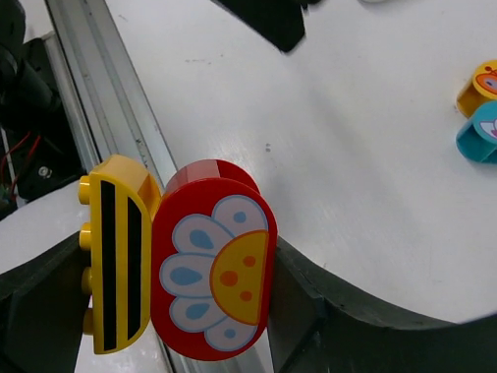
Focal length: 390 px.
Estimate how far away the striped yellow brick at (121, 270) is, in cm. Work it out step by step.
True span ~ 6.3 cm
Edge pixels: (119, 154), (123, 348)
Span in the image = sqrt((123 - 119)**2 + (348 - 154)**2) = 194 px
Distance from the camera = focal length * true span / span in the image = 390 * 6.3 / 194 = 12.7 cm
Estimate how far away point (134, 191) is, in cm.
11.4
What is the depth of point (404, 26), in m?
0.365
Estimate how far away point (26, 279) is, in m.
0.093
